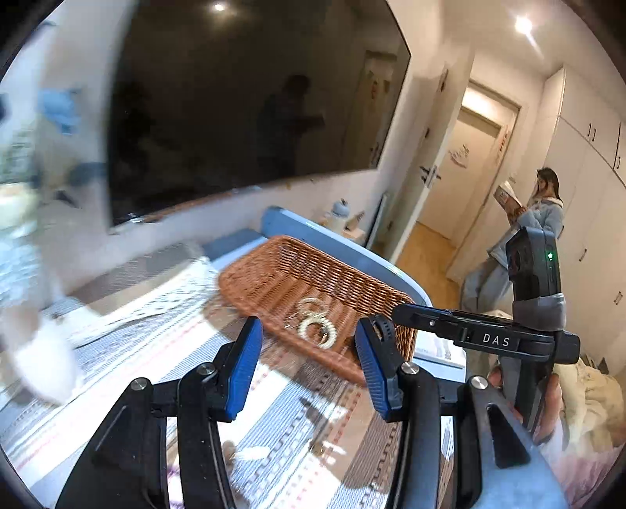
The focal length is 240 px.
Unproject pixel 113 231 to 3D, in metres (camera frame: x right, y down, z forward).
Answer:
(-0.202, -0.031, 0.184)

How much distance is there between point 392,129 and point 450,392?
1.470 m

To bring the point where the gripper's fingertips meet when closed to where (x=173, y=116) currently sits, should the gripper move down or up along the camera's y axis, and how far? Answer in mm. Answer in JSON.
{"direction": "up", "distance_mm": 180}

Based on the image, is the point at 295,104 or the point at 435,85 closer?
the point at 295,104

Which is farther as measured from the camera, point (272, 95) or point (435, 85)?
point (435, 85)

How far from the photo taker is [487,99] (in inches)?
84.71

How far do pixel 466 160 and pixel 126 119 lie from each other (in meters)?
3.798

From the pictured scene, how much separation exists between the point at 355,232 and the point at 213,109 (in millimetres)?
976

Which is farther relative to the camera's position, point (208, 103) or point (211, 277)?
point (211, 277)

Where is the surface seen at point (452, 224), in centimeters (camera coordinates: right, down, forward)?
(215.0, -56.7, 320.2)

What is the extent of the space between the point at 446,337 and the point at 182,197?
30.1 centimetres

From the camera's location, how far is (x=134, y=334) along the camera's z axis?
0.259 m

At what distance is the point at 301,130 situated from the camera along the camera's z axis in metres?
0.379

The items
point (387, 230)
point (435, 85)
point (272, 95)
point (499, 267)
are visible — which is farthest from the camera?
point (387, 230)

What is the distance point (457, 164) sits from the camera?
2848 mm

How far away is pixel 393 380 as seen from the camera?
0.073 meters

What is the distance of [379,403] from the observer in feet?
0.234

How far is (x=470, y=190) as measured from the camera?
2.862m

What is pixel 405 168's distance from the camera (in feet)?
6.621

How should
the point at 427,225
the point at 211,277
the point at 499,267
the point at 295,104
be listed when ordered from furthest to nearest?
1. the point at 427,225
2. the point at 499,267
3. the point at 211,277
4. the point at 295,104

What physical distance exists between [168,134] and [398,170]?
2196 millimetres

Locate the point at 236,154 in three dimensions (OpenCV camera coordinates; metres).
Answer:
(-0.099, -0.142, 0.287)

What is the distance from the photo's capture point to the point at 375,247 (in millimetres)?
2362

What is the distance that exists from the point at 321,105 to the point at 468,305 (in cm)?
163.6

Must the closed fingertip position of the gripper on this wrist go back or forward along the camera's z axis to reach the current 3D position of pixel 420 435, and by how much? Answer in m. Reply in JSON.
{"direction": "back", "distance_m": 0.084}

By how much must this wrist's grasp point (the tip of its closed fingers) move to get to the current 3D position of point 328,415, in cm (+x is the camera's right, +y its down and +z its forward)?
(2.2, 15.9, 12.8)

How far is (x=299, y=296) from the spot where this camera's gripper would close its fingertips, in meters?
0.269
